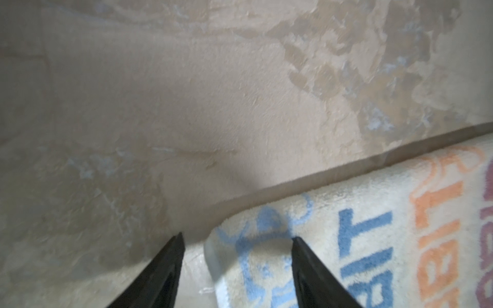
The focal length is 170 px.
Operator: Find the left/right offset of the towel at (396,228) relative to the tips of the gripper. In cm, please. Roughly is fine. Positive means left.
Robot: -11
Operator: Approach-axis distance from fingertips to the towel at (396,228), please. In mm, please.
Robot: 20
